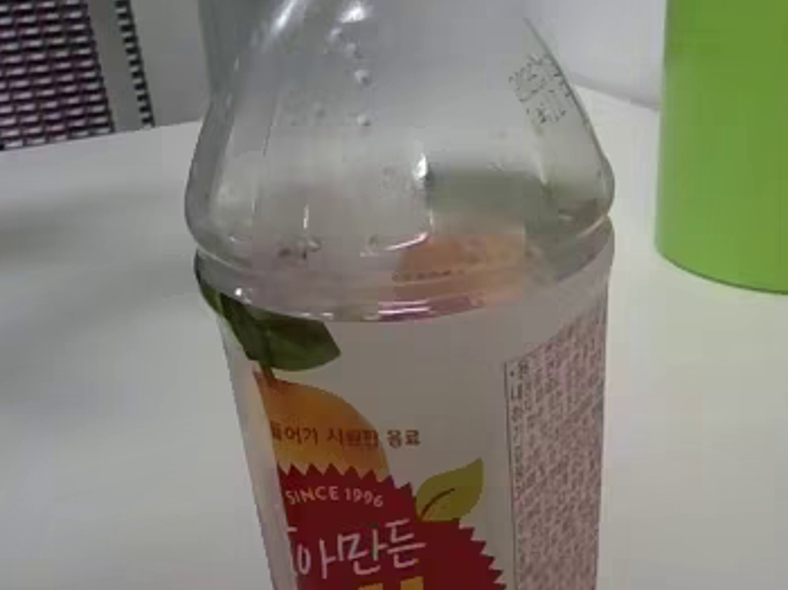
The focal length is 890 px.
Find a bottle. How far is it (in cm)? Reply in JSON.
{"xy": [404, 242], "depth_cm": 11.5}
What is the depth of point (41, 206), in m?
0.646
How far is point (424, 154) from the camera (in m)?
0.114
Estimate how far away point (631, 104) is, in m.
0.823
